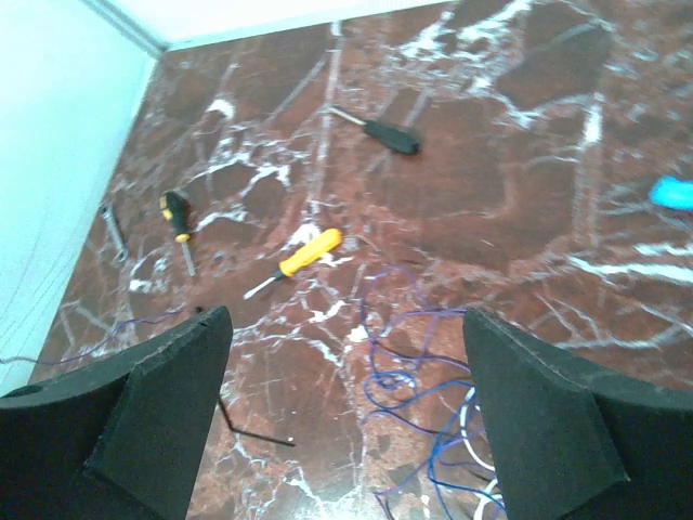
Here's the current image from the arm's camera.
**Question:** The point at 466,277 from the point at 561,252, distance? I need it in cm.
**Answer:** 7.7 cm

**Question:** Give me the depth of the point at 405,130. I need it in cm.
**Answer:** 44.3 cm

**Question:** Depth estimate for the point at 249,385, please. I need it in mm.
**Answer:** 455 mm

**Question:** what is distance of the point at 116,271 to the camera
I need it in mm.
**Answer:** 650 mm

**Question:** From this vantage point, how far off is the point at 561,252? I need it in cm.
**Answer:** 33.2 cm

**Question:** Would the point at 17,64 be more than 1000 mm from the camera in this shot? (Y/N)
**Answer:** N

